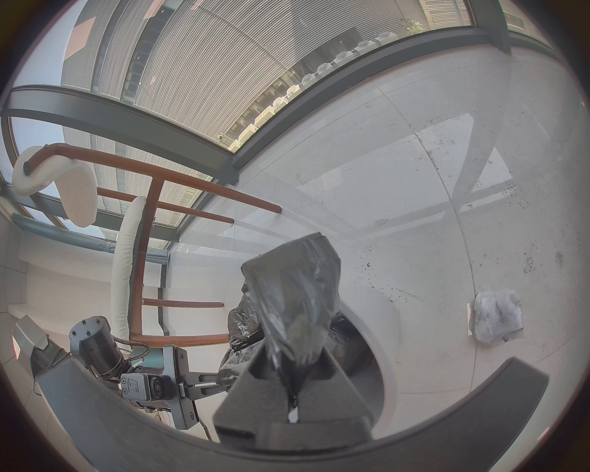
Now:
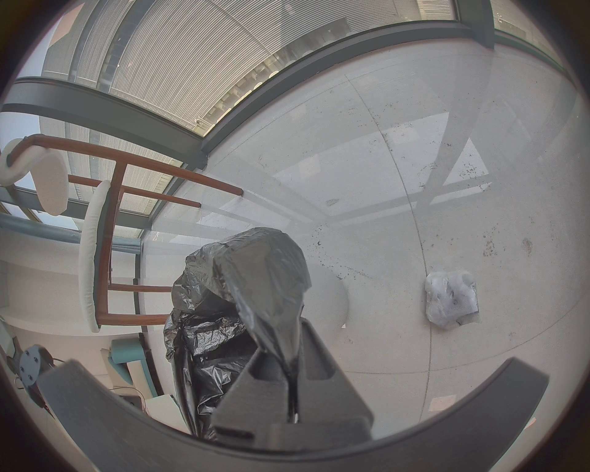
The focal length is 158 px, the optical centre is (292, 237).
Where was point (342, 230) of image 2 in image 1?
[392, 251]
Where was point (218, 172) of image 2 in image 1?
[252, 189]
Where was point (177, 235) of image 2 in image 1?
[207, 250]
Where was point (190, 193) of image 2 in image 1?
[221, 208]
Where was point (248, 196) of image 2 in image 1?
[287, 214]
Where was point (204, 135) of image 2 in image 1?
[234, 152]
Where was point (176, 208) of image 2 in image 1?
[207, 222]
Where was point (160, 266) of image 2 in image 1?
[188, 277]
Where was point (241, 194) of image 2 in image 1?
[279, 211]
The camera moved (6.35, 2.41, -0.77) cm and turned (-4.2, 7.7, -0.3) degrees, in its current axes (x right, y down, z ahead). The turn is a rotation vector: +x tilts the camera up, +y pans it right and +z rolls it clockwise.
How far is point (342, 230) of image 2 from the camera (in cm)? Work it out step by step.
Match in image 1: (392, 251)
Lens distortion: too large to triangulate
Depth ≈ 34.3 cm
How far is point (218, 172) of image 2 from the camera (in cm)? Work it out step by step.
Match in image 1: (252, 189)
Lens distortion: too large to triangulate
Depth ≈ 65.4 cm
